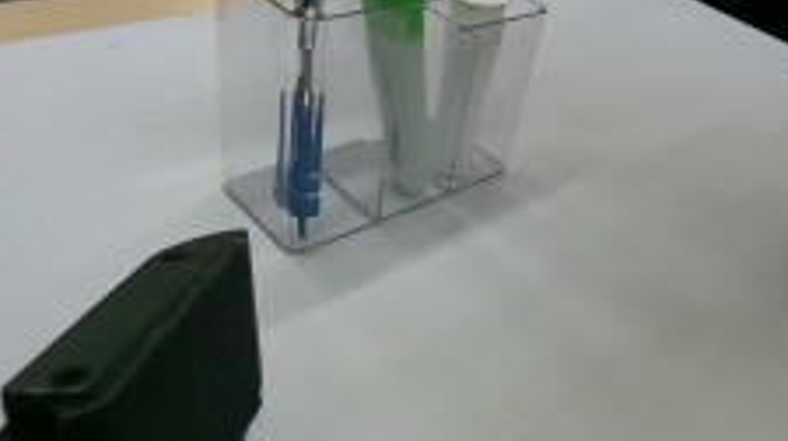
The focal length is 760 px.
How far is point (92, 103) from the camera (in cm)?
36.4
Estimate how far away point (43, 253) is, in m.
0.28
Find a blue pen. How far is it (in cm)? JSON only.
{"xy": [299, 173], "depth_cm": 28.5}
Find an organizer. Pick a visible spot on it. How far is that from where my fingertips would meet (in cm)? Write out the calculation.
Where the fingertips would meet: at (551, 267), depth ~ 11.4 cm
Organizer: at (422, 85), depth ~ 29.7 cm
Forward = object depth - fingertip depth = 29.7 - 11.4 = 18.3 cm
Right of the fingertips ~ -3.5 cm
Down from the fingertips ~ -5.9 cm
Total distance = sqrt(forward**2 + right**2 + down**2) = sqrt(18.3**2 + (-3.5)**2 + (-5.9)**2) = 19.5 cm
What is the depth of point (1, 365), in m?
0.24
